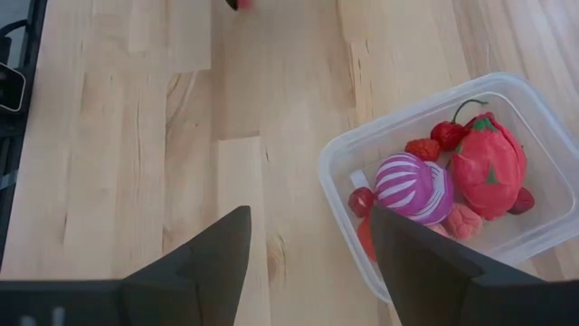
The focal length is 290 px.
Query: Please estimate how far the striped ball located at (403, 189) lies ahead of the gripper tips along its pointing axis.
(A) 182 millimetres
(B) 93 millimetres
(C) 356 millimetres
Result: B
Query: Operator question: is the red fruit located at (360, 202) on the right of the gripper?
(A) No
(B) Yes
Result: B
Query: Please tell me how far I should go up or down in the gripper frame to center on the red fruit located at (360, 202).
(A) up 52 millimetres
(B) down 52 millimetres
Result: B
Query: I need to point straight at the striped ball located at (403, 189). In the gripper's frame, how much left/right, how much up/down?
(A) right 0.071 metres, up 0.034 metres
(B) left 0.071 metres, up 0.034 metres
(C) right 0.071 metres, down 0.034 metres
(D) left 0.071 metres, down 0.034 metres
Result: C
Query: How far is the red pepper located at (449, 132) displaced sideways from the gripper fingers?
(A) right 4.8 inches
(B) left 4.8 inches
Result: A
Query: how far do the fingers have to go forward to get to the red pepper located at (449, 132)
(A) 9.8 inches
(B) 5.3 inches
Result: B
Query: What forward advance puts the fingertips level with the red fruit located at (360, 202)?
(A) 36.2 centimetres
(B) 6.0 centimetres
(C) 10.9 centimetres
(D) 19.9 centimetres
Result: C
